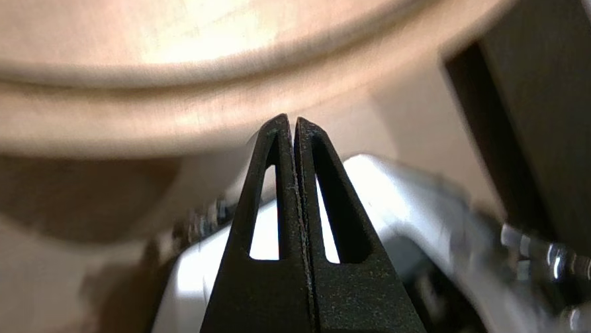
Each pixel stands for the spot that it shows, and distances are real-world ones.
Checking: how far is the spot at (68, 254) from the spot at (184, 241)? 0.177 m
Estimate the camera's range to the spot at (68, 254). 0.637 m
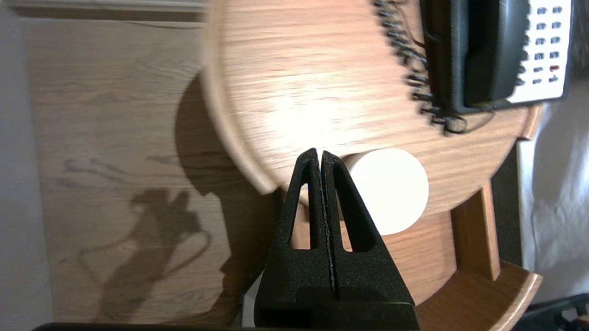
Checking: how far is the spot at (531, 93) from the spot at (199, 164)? 0.755 m
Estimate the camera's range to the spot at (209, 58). 0.289 m
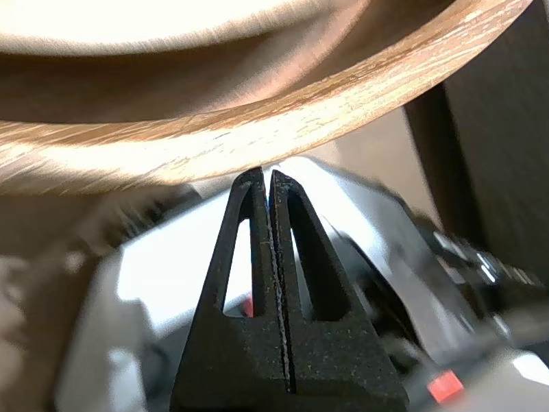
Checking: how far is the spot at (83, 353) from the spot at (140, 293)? 0.080 m
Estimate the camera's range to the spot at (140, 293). 0.445 m
